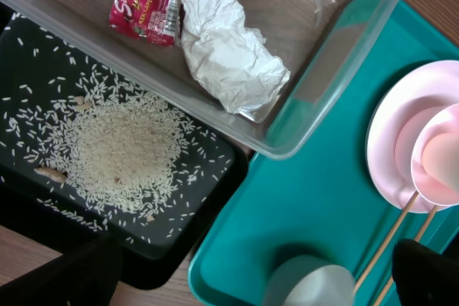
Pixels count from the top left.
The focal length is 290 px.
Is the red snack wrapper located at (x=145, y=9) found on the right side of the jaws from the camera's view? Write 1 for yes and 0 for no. 0
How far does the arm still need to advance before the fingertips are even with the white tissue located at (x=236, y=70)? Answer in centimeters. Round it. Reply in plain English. The gripper's remaining advance to be level with the white tissue located at (x=236, y=70) is 19 cm.
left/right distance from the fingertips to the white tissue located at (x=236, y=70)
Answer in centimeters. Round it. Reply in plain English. The left/right gap between the gripper fingers and the white tissue located at (x=236, y=70) measures 2 cm left.
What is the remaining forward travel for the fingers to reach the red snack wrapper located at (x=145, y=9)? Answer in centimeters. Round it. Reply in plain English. Projected onto the approach axis, the distance from the fingertips to the red snack wrapper located at (x=145, y=9) comes to 21 cm.
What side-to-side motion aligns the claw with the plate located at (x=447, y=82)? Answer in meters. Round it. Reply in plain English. The arm's lateral step to align the jaws with the plate located at (x=447, y=82) is 0.22 m right.
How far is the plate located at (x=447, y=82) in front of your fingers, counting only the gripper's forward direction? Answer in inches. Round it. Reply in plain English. In the pointing direction, the distance still to close between the jaws and the plate located at (x=447, y=82) is 10 in.
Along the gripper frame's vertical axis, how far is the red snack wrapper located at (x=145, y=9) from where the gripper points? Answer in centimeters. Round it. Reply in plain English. In gripper coordinates, the vertical correction needed to align with the red snack wrapper located at (x=145, y=9) is 7 cm up.
